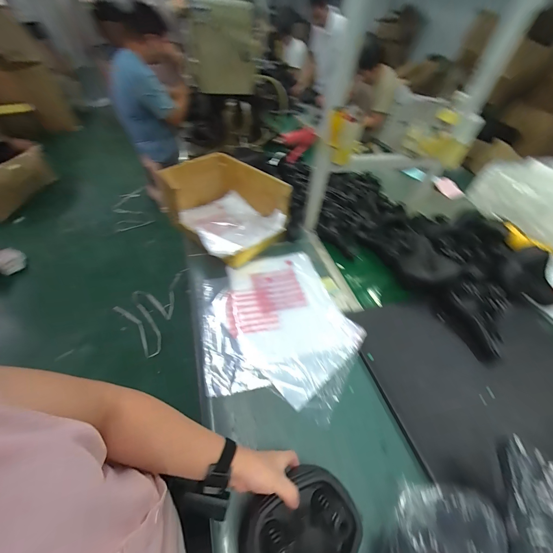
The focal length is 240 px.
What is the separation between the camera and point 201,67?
42.89 inches

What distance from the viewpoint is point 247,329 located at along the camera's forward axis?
726 millimetres

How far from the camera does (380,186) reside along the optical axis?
130.1 centimetres

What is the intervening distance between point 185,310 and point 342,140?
1310 mm

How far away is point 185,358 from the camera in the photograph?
1373 millimetres

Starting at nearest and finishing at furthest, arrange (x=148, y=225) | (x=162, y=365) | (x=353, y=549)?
(x=353, y=549) → (x=162, y=365) → (x=148, y=225)

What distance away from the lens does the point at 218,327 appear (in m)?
0.731

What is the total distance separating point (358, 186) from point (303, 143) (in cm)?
54.2

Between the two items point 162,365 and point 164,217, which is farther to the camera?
point 164,217

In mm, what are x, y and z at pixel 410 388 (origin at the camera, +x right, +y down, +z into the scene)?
(340, 284, 618)

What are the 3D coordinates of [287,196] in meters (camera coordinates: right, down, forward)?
(0.039, -0.288, 0.880)

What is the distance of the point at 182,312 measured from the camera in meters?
1.583

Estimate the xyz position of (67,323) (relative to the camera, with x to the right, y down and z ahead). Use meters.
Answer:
(-1.241, 0.279, 1.449)

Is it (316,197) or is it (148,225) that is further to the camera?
(148,225)

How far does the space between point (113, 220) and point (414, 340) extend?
7.399ft

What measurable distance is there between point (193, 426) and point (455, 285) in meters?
0.843

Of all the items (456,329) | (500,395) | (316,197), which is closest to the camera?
(500,395)

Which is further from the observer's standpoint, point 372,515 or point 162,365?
point 162,365

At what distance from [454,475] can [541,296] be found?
2.523ft

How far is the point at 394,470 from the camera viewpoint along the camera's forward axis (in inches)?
20.35

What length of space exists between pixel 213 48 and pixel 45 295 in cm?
163.1

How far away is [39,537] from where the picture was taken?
15.2 centimetres

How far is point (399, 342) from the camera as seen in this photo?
2.288 ft
